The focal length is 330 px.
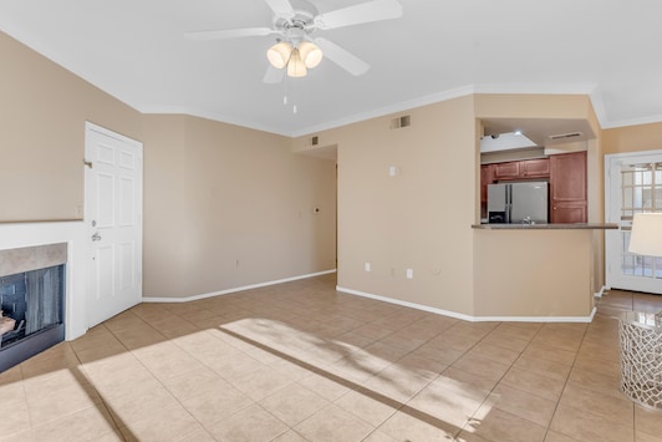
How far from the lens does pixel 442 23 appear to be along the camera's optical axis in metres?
2.52

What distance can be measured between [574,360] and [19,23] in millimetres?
5142

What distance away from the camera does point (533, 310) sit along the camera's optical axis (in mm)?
3886

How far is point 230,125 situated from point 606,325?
531cm

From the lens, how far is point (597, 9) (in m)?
2.41

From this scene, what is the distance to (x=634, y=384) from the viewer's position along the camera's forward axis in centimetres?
234

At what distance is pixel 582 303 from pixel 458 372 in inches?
85.1

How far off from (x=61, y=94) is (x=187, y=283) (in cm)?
262

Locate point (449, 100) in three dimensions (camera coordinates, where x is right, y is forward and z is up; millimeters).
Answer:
(1391, 3951, 1435)

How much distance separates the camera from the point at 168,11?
2271 mm

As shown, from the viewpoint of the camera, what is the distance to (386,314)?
161 inches

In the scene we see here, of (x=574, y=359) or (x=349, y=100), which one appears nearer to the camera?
(x=574, y=359)

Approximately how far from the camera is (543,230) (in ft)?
12.7

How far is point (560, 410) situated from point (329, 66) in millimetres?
3238

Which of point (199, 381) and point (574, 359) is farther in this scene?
point (574, 359)

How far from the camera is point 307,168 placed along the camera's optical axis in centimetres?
624

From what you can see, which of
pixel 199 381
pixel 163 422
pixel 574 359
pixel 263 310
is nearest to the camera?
pixel 163 422

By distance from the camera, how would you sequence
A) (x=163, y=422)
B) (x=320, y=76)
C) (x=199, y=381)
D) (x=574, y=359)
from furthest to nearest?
(x=320, y=76)
(x=574, y=359)
(x=199, y=381)
(x=163, y=422)

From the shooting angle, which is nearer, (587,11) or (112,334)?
(587,11)

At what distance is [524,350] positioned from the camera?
3091 millimetres

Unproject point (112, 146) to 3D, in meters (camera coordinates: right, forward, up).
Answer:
(-2.57, 3.73, 0.88)

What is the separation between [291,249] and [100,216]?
10.1 ft

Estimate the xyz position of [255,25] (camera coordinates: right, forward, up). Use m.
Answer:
(-0.59, 2.51, 1.53)
